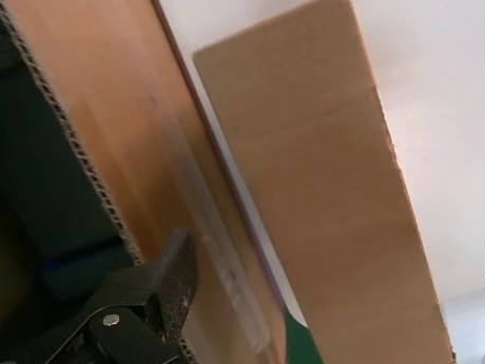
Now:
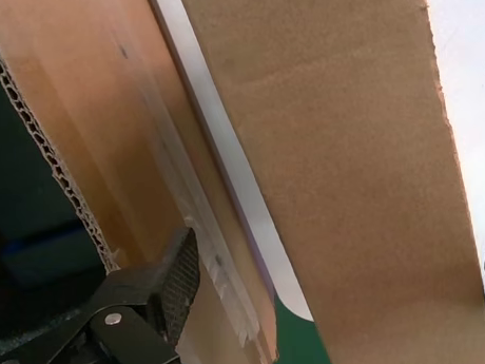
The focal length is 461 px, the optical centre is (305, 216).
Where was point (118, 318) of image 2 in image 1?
on the gripper
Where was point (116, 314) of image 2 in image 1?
on the gripper
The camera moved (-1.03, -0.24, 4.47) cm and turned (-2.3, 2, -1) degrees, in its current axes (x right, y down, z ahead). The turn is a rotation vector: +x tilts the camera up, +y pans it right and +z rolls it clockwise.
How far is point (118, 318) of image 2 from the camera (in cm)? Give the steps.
Same point in image 1: it moves with the camera, so can't triangulate
Depth by eye ≈ 10.7 cm
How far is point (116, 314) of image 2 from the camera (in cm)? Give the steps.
Same point in image 1: it moves with the camera, so can't triangulate
Depth by eye ≈ 10.8 cm
